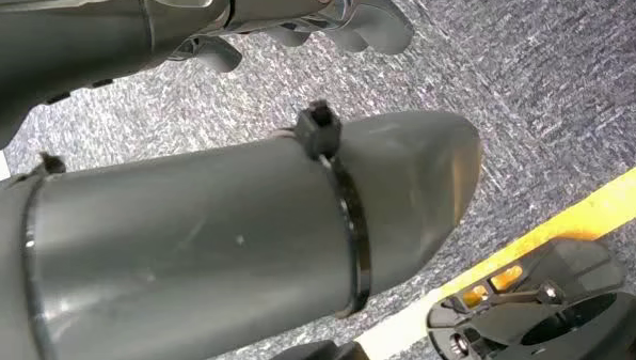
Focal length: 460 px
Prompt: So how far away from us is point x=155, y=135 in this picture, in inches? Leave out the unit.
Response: 34.4

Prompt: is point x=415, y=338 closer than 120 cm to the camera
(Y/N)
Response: Y

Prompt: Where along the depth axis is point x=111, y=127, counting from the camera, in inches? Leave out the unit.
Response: 37.0

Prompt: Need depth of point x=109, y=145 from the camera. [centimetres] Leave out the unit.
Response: 94.0

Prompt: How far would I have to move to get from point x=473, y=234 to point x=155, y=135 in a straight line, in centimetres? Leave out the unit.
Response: 60.2

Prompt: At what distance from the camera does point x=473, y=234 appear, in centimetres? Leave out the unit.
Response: 59.4

